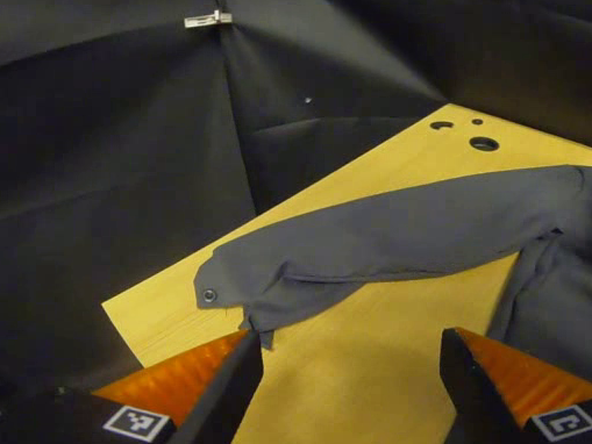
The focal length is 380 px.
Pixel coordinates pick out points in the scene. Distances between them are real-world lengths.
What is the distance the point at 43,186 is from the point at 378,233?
2.091 ft

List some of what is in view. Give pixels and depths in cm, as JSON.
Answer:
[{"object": "wooden table", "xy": [352, 407], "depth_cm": 26.3}]

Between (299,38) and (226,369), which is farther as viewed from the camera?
(299,38)

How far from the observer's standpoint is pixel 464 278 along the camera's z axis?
1.190ft

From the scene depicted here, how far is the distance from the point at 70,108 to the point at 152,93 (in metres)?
0.173

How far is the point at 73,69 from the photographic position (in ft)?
1.791

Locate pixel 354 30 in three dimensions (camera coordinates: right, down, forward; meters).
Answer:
(0.111, -0.448, 0.670)

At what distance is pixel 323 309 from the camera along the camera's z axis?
0.353 m

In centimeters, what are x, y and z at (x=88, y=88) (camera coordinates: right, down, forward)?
(-40.1, -26.1, 58.2)

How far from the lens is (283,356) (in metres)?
0.314

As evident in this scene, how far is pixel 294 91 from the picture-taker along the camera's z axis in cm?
75.9

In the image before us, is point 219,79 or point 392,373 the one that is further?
point 219,79

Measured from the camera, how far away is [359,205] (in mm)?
473

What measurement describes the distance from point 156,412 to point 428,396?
24.0 centimetres

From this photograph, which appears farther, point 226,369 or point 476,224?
point 476,224

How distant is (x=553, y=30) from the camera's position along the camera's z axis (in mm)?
397

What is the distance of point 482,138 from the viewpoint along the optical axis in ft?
1.987

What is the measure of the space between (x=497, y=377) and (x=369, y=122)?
0.760m
